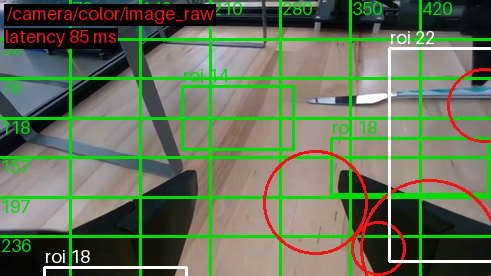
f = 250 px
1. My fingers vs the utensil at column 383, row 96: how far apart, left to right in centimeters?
16.1 right
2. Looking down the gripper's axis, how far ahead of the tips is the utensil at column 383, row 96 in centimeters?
21.5
